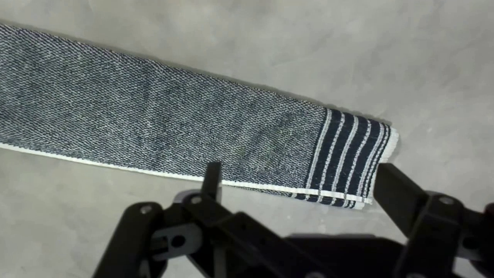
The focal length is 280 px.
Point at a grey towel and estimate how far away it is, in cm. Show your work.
Location: (105, 108)
Endpoints: (179, 177), (200, 73)
Apparent size = √((200 − 179)² + (177 − 73)²) = 106 px
True size ≈ 14.3 cm
Depth = focal length × true size ÷ apparent size = 280 × 14.3 ÷ 106 = 37.8 cm
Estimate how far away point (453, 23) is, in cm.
37.2
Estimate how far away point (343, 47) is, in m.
0.369
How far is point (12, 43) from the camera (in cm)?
32.2
